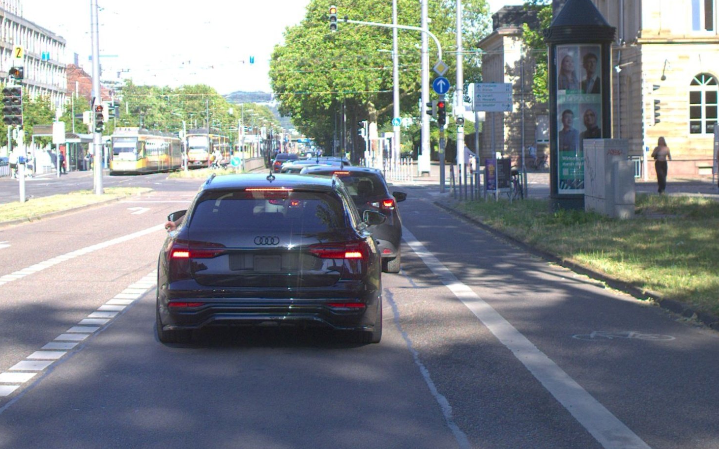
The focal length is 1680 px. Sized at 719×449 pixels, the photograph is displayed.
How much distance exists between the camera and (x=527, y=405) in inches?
422

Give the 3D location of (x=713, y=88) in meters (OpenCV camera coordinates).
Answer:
(15.24, -5.80, 72.49)

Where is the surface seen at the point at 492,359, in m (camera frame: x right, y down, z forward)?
(1.04, 1.05, 13.19)

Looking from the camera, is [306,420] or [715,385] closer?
[306,420]

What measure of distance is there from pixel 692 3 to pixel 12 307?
193ft

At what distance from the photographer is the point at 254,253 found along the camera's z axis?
43.5ft

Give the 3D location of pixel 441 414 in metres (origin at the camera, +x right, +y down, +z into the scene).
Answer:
(0.50, 1.16, 10.39)

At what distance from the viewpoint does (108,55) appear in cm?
5823

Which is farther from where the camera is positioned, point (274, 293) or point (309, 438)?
point (274, 293)

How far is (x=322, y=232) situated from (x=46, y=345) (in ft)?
8.41

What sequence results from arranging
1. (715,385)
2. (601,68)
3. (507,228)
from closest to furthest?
(715,385), (507,228), (601,68)

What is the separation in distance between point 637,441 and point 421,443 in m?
1.20

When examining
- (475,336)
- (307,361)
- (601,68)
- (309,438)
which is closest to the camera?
(309,438)

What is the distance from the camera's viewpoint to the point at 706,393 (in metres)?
11.4

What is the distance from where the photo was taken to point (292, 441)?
923cm

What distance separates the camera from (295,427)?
9868mm

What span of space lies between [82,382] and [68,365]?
1138mm

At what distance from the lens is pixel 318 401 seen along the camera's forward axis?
425 inches

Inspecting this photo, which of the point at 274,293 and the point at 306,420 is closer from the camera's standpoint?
the point at 306,420

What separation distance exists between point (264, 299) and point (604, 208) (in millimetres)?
23114

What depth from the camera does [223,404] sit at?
35.0ft

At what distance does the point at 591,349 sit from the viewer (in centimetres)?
1390

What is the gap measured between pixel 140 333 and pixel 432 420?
5.46 m
